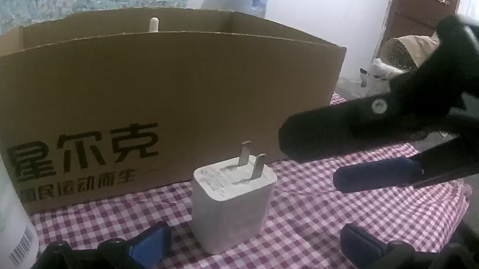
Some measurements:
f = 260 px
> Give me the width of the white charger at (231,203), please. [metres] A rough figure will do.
~0.05 metres.
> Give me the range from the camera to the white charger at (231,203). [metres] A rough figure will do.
~0.13 metres.
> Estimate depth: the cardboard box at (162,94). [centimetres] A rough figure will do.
~15 centimetres.
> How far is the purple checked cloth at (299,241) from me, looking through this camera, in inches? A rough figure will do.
~7 inches.
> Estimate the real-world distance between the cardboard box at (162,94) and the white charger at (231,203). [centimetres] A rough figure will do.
~8 centimetres.
